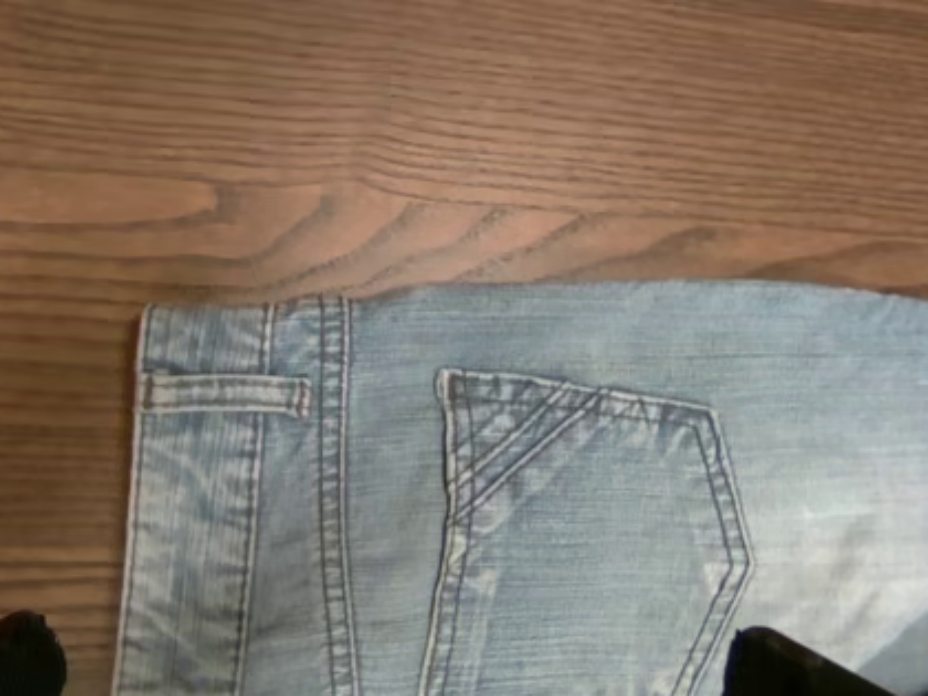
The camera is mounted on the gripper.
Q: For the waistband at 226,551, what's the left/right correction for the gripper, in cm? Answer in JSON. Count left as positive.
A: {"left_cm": 5.6}
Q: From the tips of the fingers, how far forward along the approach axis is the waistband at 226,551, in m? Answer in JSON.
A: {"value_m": 0.126}
